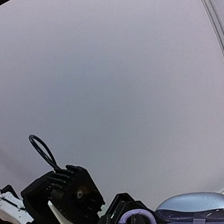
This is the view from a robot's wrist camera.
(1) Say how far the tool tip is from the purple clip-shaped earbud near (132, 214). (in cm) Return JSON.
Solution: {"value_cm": 1.1}
